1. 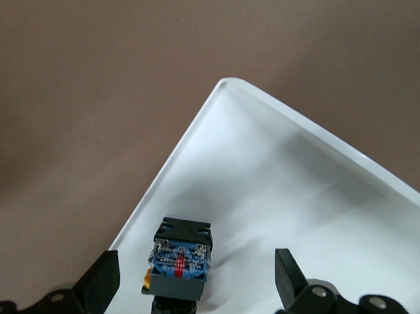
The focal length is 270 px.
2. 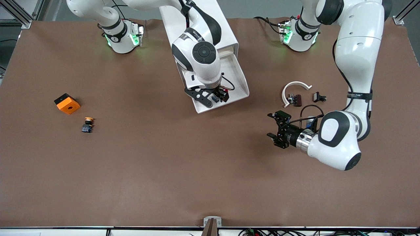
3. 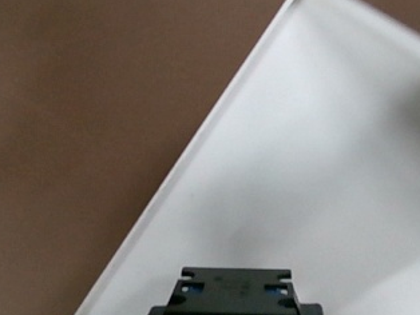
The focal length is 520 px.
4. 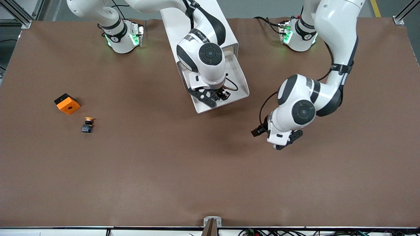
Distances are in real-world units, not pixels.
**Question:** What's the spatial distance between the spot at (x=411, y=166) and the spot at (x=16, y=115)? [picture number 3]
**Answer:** Approximately 24.7 cm.

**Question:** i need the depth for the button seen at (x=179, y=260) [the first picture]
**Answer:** The camera is 15.8 cm from the button seen at (x=179, y=260).

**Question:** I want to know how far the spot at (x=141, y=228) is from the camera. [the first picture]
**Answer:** I'd estimate 18.1 cm.

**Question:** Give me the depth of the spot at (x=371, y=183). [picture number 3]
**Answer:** 18.0 cm, roughly.

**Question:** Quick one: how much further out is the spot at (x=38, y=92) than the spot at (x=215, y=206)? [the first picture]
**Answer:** Close to 12.7 cm.

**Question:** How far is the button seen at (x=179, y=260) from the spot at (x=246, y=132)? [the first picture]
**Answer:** 8.8 cm or so.

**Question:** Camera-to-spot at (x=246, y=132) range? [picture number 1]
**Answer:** Looks like 16.6 cm.

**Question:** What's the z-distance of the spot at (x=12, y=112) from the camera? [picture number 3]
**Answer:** Approximately 33.3 cm.

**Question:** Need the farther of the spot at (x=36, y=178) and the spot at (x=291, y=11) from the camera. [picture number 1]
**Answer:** I'd go with the spot at (x=36, y=178).

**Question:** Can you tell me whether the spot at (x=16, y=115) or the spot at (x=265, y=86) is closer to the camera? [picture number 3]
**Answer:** The spot at (x=265, y=86), it seems.

